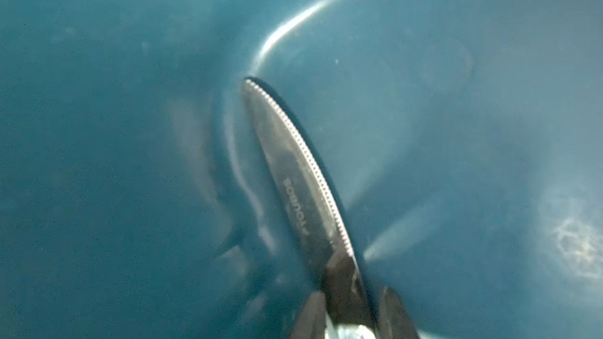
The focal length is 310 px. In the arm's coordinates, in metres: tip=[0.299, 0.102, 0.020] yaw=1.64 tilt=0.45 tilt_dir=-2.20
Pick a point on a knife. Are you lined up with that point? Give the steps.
Knife: pixel (295, 174)
Spot straight below the gripper: (345, 307)
Gap right in the image ≈ -0.013 m
Gap up in the image ≈ 0.039 m
Image right, in the arm's axes = (cos(yaw), sin(yaw)) = (cos(1.64), sin(1.64)) = (-0.069, 0.998)
Image up, in the arm's axes = (-sin(yaw), cos(yaw)) = (-0.998, -0.069)
Move = gap right · image right + gap up · image up = -0.013 · (-0.069, 0.998) + 0.039 · (-0.998, -0.069) = (-0.038, -0.016) m
Target = tip + move = (0.299, 0.102) + (-0.038, -0.016) = (0.261, 0.086) m
Length of the move = √((-0.038)² + (-0.016)²) = 0.041 m
Lined up (within 0.02 m)? 0.041 ≥ 0.02, so no
